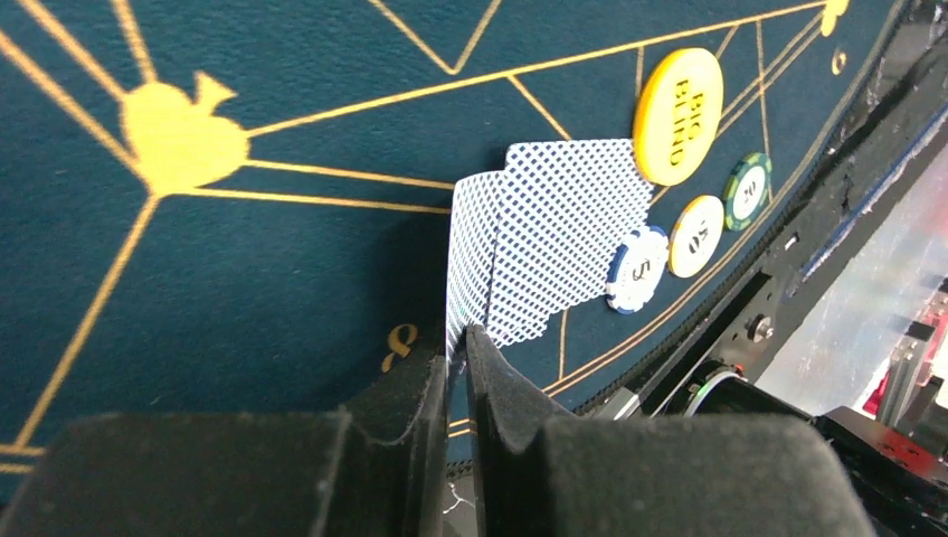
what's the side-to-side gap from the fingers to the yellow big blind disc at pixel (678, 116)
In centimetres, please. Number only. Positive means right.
+8.2
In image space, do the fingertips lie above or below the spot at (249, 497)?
above
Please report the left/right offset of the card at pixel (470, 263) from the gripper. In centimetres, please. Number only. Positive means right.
+0.4
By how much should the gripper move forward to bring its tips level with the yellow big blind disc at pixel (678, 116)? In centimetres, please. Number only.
7.7
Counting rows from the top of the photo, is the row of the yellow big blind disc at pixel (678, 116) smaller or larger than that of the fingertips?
smaller
